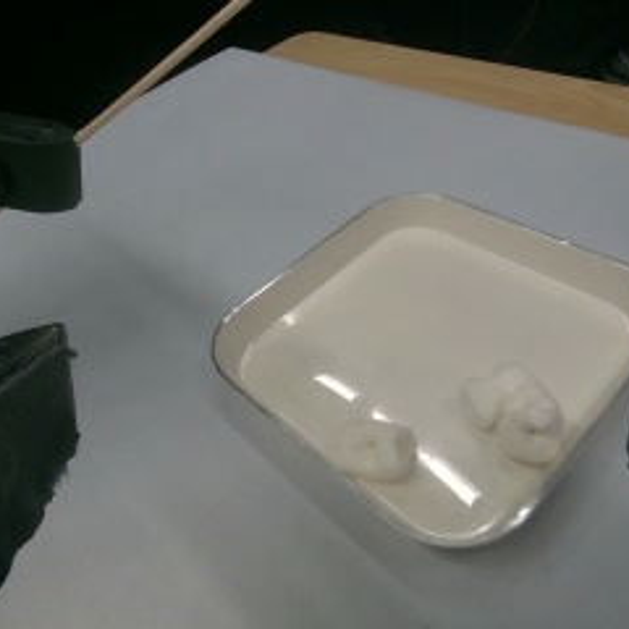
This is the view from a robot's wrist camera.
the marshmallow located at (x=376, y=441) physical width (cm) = 2.7
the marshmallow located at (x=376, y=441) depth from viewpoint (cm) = 21.1
